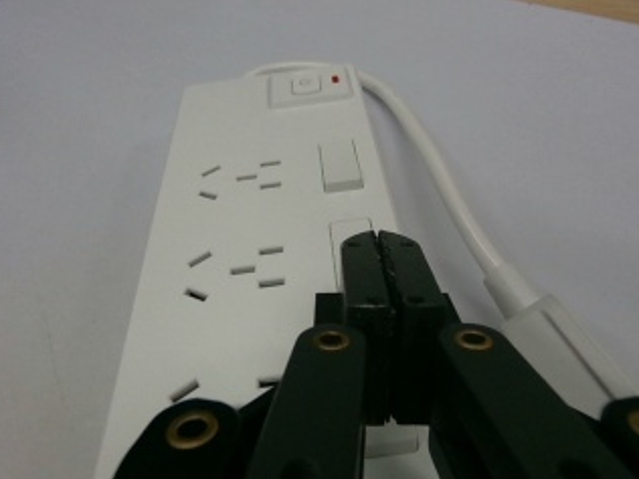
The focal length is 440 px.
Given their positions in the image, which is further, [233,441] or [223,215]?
[223,215]

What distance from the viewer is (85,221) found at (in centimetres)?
19.8

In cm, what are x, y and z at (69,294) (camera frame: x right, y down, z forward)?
(-9.5, 2.1, 17.1)

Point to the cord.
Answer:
(447, 201)

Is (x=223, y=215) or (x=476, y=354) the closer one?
(x=476, y=354)

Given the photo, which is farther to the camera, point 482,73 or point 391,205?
point 482,73

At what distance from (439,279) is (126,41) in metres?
0.290

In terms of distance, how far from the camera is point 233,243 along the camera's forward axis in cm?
14.5

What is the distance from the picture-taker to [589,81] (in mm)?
224

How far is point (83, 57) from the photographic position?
30.9 centimetres

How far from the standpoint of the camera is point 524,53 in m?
0.249

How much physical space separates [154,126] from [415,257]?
19.6cm

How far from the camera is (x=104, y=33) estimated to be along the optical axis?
0.333 meters

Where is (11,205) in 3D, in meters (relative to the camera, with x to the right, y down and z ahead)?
(-0.144, -0.016, 0.211)

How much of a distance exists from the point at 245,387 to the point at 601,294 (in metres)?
0.120

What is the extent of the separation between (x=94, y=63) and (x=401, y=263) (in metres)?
0.297

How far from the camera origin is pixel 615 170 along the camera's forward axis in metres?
0.180

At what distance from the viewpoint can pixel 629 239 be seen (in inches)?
6.16

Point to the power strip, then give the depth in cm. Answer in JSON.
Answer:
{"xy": [235, 249], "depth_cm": 14.3}
